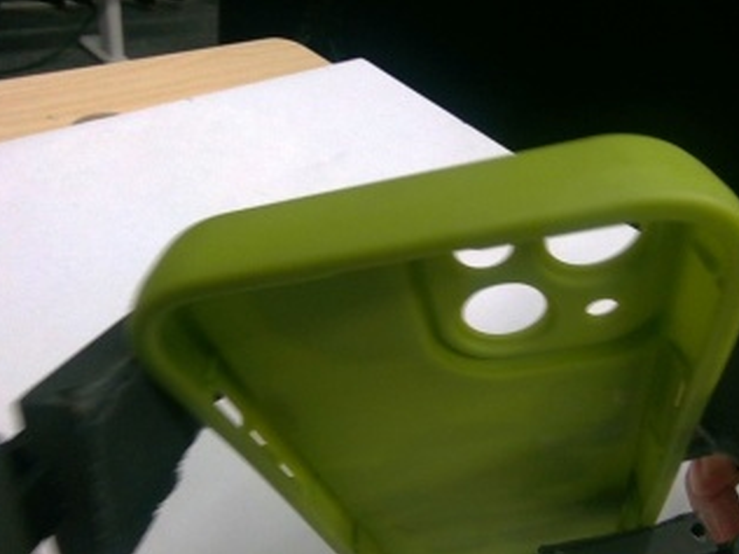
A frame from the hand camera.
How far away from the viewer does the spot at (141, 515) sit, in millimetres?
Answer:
70 mm
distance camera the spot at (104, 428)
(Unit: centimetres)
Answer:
6.3 cm
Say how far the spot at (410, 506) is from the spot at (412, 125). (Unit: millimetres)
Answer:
359 mm
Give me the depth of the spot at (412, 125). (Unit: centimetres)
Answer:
42.7 cm
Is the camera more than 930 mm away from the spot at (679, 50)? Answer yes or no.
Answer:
No
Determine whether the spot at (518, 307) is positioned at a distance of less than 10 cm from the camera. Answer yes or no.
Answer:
No
